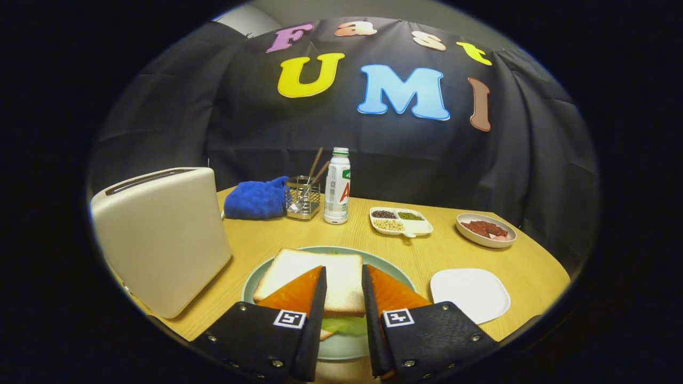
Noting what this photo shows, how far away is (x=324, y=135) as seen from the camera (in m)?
0.605

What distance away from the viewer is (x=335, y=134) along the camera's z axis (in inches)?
23.49

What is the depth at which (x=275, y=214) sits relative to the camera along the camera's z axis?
401 millimetres

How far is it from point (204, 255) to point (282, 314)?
0.179 meters

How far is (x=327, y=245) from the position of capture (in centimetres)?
32.1

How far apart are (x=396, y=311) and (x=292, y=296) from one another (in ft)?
0.208

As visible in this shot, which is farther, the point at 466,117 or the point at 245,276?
the point at 466,117

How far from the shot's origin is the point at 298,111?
59.8 centimetres

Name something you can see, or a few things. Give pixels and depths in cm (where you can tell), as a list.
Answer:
- toaster [160,234]
- round plate [251,285]: 16.4 cm
- white tray [469,293]: 16.8 cm
- bottle [337,186]: 38.6 cm
- blue cloth [256,198]: 38.9 cm
- table [277,234]: 33.9 cm

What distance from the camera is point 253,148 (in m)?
0.668

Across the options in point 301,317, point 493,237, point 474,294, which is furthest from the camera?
point 493,237

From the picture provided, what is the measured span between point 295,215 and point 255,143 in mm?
494

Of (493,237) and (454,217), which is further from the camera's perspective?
(454,217)

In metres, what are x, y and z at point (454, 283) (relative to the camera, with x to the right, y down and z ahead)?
(0.164, 0.146, 0.196)

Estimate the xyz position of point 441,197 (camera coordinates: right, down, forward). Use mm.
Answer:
(368, -9, 610)

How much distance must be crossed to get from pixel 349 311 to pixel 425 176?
0.592m

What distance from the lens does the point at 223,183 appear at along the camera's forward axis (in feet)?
2.457

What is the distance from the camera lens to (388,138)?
1.865 feet
